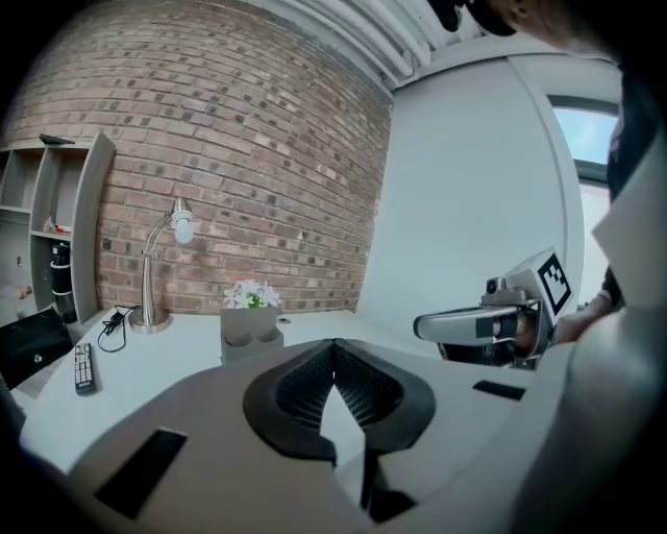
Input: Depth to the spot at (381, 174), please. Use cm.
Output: Its depth is about 101.0 centimeters.
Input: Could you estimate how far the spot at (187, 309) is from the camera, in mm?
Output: 482 millimeters, roughly.
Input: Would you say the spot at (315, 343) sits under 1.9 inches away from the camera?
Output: no
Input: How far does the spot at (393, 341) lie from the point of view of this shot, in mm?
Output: Approximately 724 millimeters.
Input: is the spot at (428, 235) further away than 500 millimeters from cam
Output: yes
